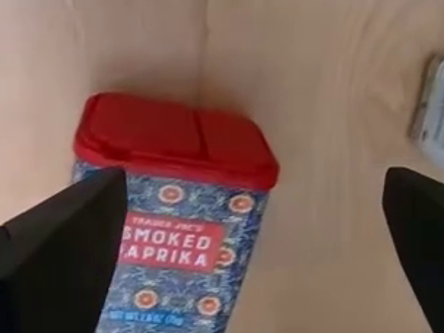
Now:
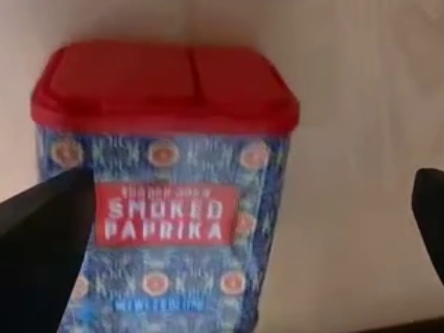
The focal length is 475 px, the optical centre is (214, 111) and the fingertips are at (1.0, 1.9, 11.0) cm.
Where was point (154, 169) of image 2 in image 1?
[161, 204]
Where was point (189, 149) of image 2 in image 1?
[191, 191]
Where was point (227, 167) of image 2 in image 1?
[218, 209]
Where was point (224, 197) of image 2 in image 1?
[212, 233]
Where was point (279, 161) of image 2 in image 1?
[259, 209]
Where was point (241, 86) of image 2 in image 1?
[236, 149]
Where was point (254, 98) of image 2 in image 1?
[247, 160]
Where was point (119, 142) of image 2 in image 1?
[138, 180]
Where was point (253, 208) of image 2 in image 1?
[234, 244]
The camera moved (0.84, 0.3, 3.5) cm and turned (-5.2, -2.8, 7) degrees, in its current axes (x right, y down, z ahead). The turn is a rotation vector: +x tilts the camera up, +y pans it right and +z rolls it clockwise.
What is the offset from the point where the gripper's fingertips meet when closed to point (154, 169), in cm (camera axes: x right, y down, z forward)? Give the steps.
In image 1: (161, 204)
Lens distortion: small
With the camera's turn undone = (161, 204) rotated by (5.2, 2.8, -7) degrees = (194, 164)
Parallax in x = 194 - 154 = 40 px
Pixels from centre = 194 - 214 = -20 px
Depth = (focal length * move right - pixels from centre * move ahead) / parallax = (475 * 0.84 - (-20) * 3.5) / 40 = (399 - (-70)) / 40 = 469 / 40 = 11.7 cm
Right of the camera = (x - centre x) * depth / focal length = (154 - 214) * 11.7 / 475 = -1.5 cm
Down from the camera = (y - centre y) * depth / focal length = (169 - 111) * 11.7 / 475 = 1.4 cm
From the fingertips = (right, down, depth) - fingertips = (-1.5, 1.4, 11.7) - (1.0, 1.9, 11.0) = (-2.5, -0.5, 0.7) cm
Is that point where the fingertips would close? maybe
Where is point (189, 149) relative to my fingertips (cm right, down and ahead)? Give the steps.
In image 1: (191, 191)
Lens distortion: small
With the camera's turn undone = (191, 191) rotated by (5.2, 2.8, -7) degrees = (222, 148)
Parallax in x = 222 - 189 = 33 px
Pixels from centre = 222 - 214 = 8 px
Depth = (focal length * move right - pixels from centre * move ahead) / parallax = (475 * 0.84 - 8 * 3.5) / 33 = (399 - 28) / 33 = 371 / 33 = 11.2 cm
Right of the camera = (x - centre x) * depth / focal length = (189 - 214) * 11.2 / 475 = -0.6 cm
Down from the camera = (y - centre y) * depth / focal length = (149 - 111) * 11.2 / 475 = 0.9 cm
From the fingertips = (right, down, depth) - fingertips = (-0.6, 0.9, 11.2) - (1.0, 1.9, 11.0) = (-1.6, -1.0, 0.2) cm
Is that point where the fingertips would close? maybe
